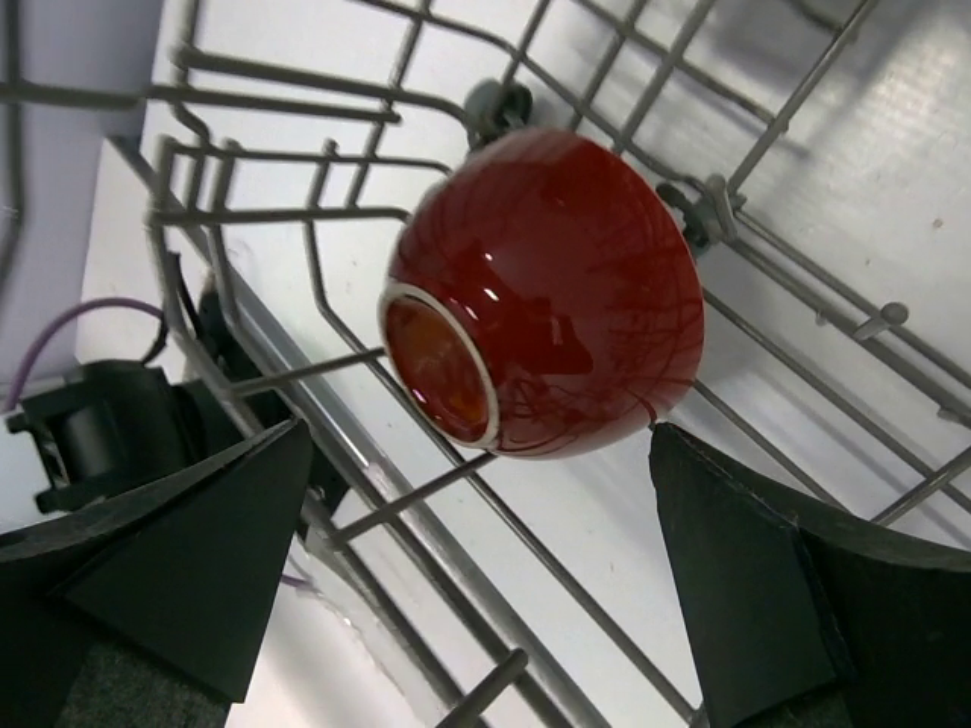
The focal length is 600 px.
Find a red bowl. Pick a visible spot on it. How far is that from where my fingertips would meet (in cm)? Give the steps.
Where the fingertips would meet: pixel (476, 435), depth ≈ 14.9 cm
Red bowl: pixel (540, 317), depth ≈ 16.1 cm
Ahead = object depth - fingertip depth = 16.1 - 14.9 = 1.2 cm
Right of the fingertips ≈ 1.7 cm
Down from the fingertips ≈ -3.0 cm
Straight-line distance = √(ahead² + right² + down²) = √(1.2² + 1.7² + (-3.0)²) = 3.7 cm
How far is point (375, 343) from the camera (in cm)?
37.5
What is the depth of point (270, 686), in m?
0.563
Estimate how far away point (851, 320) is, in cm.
21.7
